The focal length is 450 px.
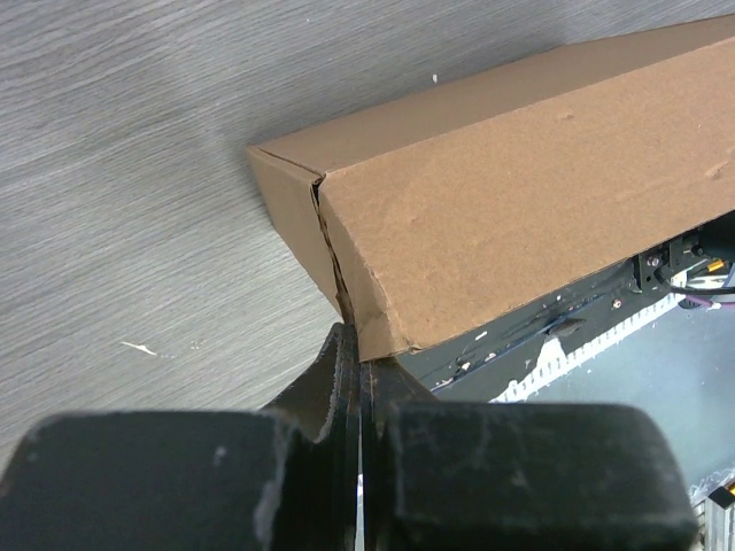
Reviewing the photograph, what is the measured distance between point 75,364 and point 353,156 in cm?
25.4

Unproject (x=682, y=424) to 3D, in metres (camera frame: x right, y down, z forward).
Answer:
(0.414, 0.193, 0.587)

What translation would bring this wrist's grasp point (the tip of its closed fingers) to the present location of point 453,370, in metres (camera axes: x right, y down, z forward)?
(0.081, 0.066, 0.264)

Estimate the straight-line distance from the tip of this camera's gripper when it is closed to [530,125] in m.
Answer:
0.09

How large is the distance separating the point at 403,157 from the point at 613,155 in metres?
0.07

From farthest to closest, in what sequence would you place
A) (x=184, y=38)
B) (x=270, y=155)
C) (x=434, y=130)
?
1. (x=184, y=38)
2. (x=270, y=155)
3. (x=434, y=130)

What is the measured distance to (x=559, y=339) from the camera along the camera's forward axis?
0.45m

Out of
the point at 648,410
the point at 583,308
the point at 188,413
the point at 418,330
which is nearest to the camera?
the point at 188,413

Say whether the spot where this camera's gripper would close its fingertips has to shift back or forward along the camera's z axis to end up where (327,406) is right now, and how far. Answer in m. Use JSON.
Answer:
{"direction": "back", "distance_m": 0.069}

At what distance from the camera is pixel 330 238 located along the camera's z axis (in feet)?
0.50

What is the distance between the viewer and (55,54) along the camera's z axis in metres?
0.24

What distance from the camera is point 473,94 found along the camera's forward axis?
8.77 inches

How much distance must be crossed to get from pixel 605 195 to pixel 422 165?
64 millimetres

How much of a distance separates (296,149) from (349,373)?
14.4 cm

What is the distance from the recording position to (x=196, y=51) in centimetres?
26.2

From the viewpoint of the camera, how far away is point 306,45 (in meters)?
0.28

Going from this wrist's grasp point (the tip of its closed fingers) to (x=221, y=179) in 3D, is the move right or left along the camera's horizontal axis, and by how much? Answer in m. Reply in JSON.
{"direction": "left", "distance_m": 0.092}

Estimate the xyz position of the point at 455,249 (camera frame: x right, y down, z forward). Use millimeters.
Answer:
(27, -9, 139)

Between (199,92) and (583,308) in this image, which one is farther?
(583,308)

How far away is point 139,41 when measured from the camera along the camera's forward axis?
25.1 cm

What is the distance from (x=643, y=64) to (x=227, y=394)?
322 millimetres

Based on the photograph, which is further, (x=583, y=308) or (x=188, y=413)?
(x=583, y=308)

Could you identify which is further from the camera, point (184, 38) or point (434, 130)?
point (184, 38)

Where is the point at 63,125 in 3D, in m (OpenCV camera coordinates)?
(-0.172, -0.086, 0.251)

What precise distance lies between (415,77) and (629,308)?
0.34m

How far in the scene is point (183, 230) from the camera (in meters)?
0.29

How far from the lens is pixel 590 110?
0.16 m
